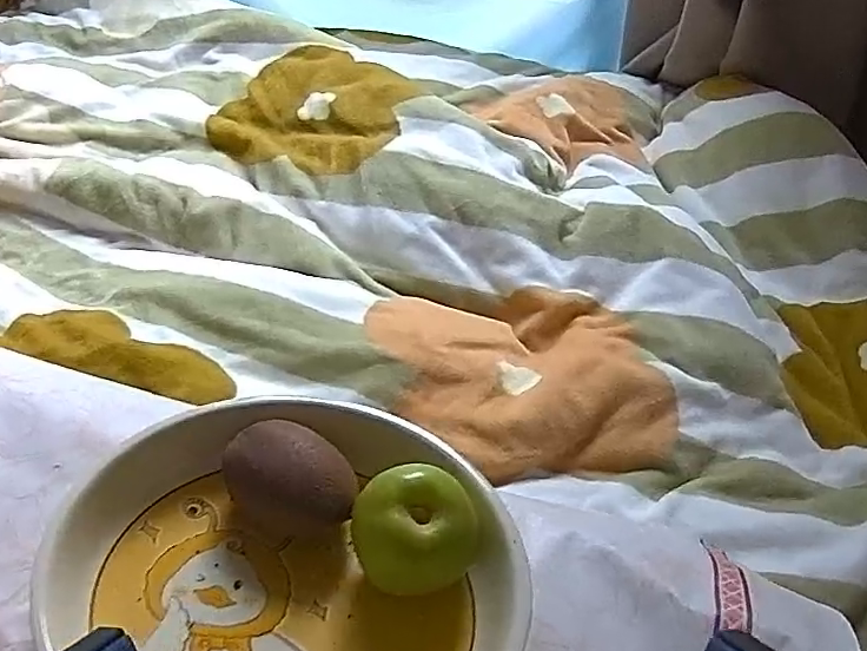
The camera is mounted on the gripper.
The real width of the green apple at column 416, row 520 is roughly five centimetres.
Seen from the camera, the green apple at column 416, row 520 lies at a depth of thirty-six centimetres.
